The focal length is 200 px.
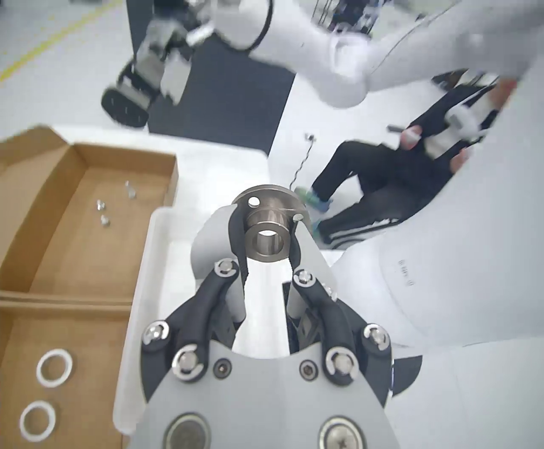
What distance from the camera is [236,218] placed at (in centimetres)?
11.6

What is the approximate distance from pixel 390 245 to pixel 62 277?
0.565m

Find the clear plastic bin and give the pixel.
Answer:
[157, 266]

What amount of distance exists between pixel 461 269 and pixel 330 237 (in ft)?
3.547

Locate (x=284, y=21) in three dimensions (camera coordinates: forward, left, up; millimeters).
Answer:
(306, -31, 330)

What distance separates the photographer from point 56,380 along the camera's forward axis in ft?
0.825

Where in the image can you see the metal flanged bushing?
(265, 231)

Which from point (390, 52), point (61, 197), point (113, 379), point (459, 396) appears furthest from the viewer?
point (459, 396)

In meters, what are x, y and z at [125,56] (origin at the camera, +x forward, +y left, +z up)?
(2.044, 1.517, 1.851)

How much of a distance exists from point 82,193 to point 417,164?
126.7cm

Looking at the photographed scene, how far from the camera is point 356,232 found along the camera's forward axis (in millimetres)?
1331

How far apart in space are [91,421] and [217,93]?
1223 mm

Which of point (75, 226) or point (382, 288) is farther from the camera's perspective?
point (75, 226)

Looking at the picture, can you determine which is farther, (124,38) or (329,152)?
(124,38)

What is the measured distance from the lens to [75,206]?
1.312ft

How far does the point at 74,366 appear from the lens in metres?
0.275

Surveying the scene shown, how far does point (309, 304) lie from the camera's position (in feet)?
0.268

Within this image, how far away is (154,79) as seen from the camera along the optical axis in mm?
256

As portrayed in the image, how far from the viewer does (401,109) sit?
337.2cm
